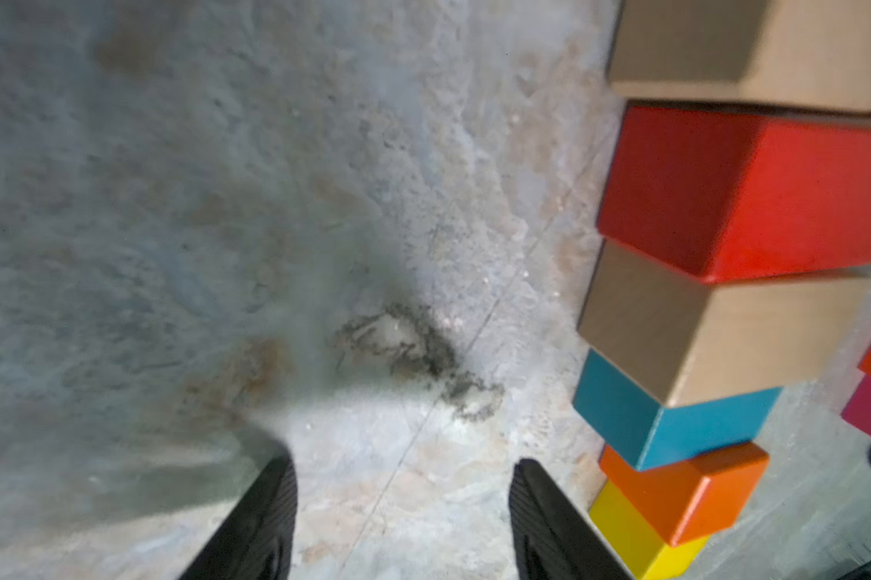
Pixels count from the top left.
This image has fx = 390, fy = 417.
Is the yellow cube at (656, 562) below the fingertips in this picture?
Yes.
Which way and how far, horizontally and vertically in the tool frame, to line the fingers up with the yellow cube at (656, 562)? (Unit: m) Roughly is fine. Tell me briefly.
The gripper should go 0.08 m right and 0.05 m down.
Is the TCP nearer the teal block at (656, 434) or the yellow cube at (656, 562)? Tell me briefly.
It's the teal block.
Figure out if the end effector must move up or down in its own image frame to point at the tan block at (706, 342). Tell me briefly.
Looks like up.
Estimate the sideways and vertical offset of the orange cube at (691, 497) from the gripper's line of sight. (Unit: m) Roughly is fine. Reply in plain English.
0.08 m right and 0.02 m down to line up with the orange cube at (691, 497).
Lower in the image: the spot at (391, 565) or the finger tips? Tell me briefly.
In the image, the spot at (391, 565) appears lower than the finger tips.
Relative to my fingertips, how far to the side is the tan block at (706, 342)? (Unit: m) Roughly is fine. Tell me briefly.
Around 0.07 m right.
